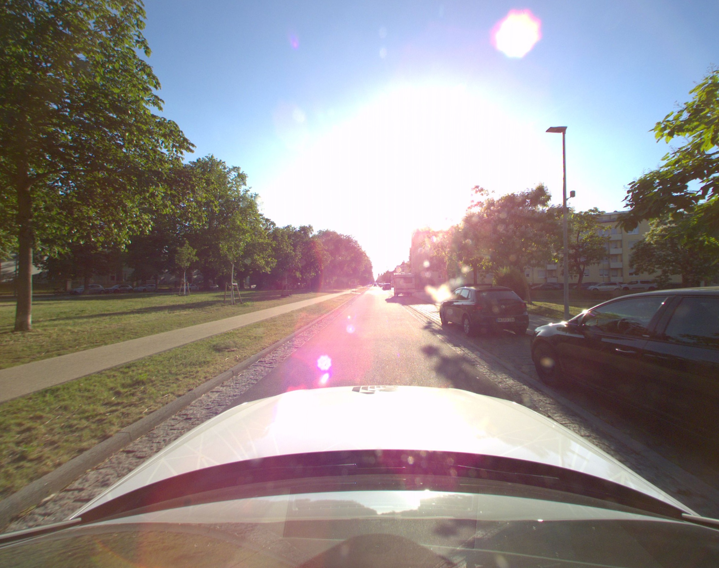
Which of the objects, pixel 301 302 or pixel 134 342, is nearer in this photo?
pixel 134 342

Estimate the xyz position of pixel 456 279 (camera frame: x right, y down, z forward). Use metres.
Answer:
(22.91, -1.16, 65.47)

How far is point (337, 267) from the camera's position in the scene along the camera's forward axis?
56.3 m

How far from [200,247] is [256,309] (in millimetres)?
32321

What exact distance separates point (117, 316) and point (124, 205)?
6.08 meters

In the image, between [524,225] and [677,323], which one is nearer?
[677,323]

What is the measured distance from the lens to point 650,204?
6684 millimetres

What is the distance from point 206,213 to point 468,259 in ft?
48.5

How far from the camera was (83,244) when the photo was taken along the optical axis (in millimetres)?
10193

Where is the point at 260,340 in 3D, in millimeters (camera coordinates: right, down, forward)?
(-2682, 1513, 7860)

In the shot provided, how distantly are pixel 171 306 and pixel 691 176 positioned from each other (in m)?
22.8

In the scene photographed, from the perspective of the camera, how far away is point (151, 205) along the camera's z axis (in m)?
7.68

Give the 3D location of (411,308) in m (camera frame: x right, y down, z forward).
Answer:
(3.37, 1.56, 17.97)

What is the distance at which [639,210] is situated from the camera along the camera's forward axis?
6963mm

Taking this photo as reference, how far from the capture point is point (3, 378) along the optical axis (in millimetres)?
4430

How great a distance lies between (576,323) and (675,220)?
7.11m

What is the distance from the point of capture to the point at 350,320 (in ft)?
40.4

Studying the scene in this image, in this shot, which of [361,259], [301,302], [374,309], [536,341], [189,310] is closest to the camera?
[536,341]

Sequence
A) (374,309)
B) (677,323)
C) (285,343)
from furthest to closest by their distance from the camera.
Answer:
(374,309) → (285,343) → (677,323)

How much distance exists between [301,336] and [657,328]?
304 inches

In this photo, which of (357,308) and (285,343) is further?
(357,308)

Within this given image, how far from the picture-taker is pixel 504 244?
48.2 ft

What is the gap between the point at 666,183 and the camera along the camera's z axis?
6420 millimetres
